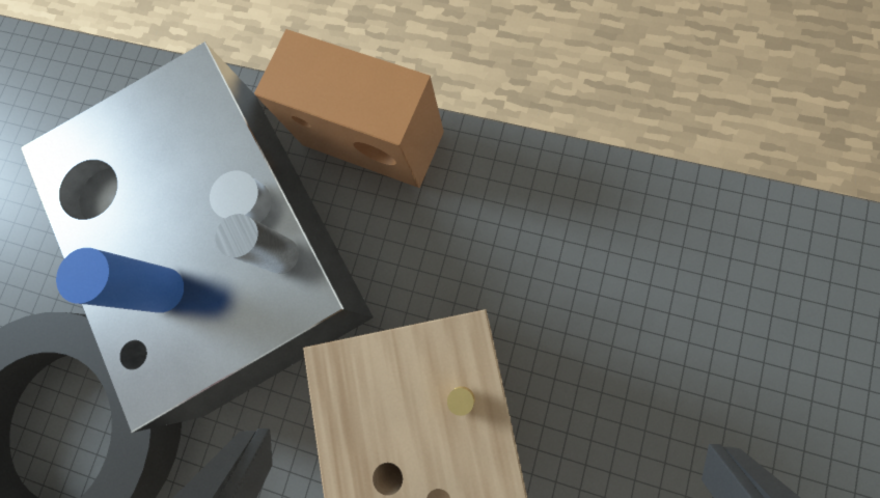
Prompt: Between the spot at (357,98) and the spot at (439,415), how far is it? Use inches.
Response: 5.3 inches

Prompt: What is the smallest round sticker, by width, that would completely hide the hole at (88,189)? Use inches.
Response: 1.1 inches

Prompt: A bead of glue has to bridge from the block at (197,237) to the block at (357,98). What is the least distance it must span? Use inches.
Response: 0.4 inches

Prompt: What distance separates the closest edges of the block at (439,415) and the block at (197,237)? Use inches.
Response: 0.4 inches

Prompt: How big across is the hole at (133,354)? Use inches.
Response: 0.5 inches

